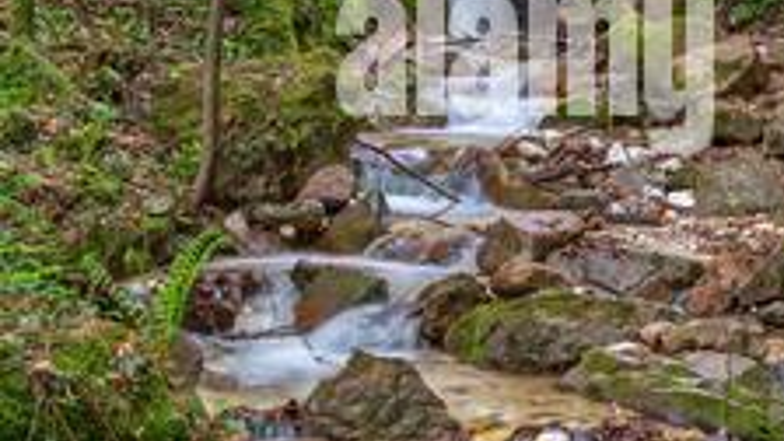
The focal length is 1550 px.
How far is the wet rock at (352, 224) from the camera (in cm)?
753.5
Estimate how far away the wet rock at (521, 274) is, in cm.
698.0
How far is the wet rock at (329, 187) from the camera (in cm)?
780.9
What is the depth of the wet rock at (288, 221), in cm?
744.1
